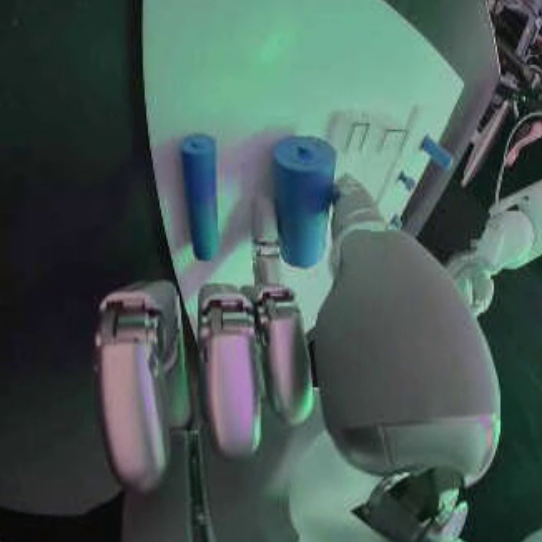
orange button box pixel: not in frame
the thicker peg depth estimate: 11.2 cm
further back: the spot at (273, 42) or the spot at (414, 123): the spot at (414, 123)
